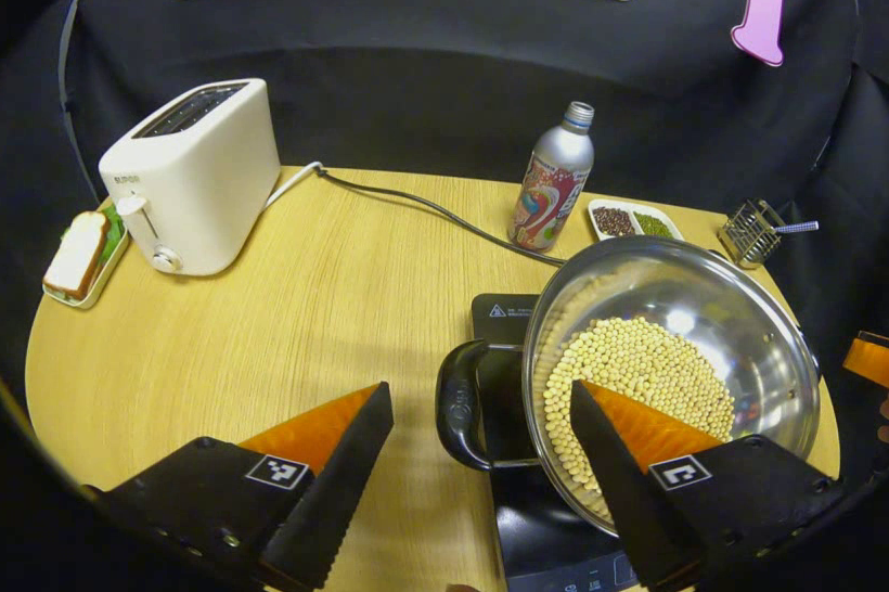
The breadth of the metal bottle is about 57 mm.
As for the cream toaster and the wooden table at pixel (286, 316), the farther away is the wooden table.
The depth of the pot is 234 mm.
